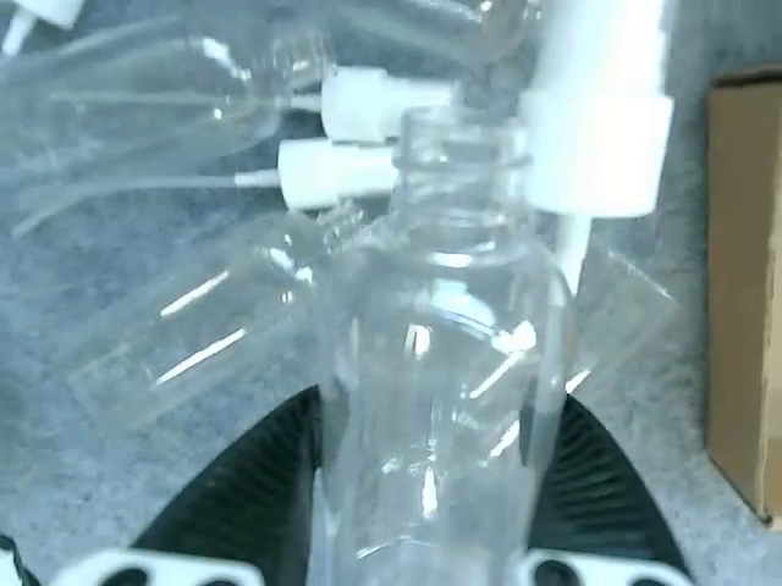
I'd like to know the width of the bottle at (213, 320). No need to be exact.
5 cm.
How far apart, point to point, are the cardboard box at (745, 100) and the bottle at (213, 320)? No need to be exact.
19 cm.
